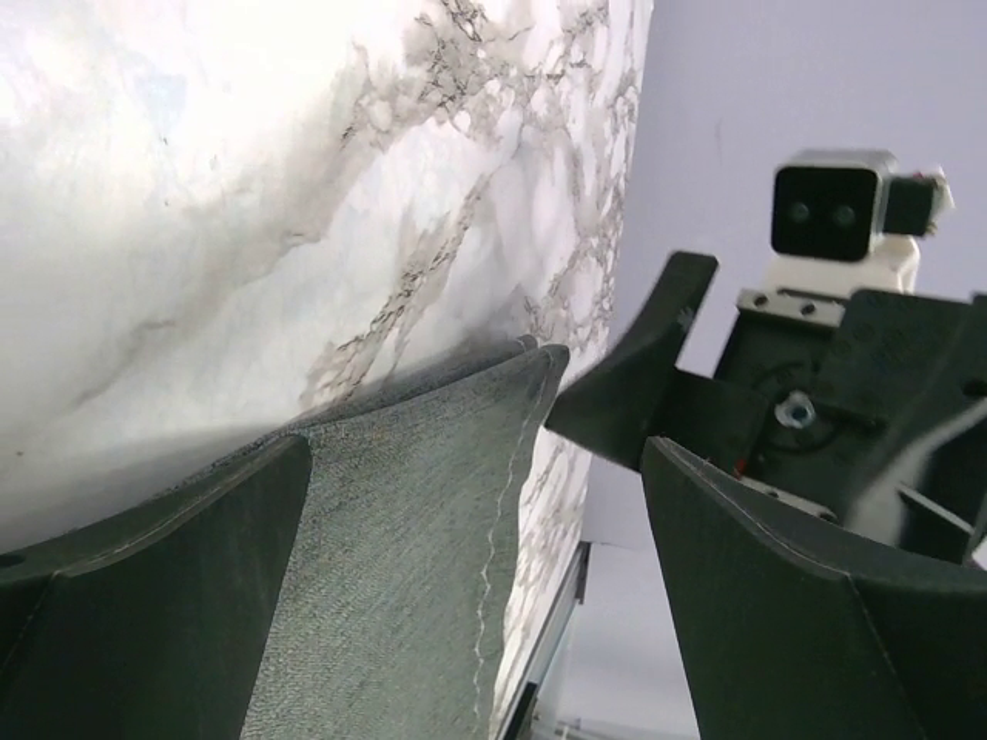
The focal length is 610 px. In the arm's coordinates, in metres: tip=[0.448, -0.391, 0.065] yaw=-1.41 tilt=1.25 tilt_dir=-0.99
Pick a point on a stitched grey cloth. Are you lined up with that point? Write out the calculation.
Stitched grey cloth: pixel (386, 640)
Where the gripper would land if lowered vertically: (318, 421)
Gap right in the picture: about 0.026 m
Gap up in the picture: about -0.119 m
Picture right, in the arm's axes = (cos(yaw), sin(yaw)) = (cos(-1.41), sin(-1.41)) = (0.160, -0.987)
Picture up, in the arm's axes = (-sin(yaw), cos(yaw)) = (0.987, 0.160)
Move = gap right * picture right + gap up * picture up = 0.026 * (0.160, -0.987) + (-0.119) * (0.987, 0.160) = (-0.113, -0.045) m
Target = tip + move = (0.448, -0.391) + (-0.113, -0.045) = (0.335, -0.436) m
Distance to move = sqrt((-0.113)^2 + (-0.045)^2) = 0.122 m
Lined up (within 0.02 m)? 0.122 >= 0.02, so no
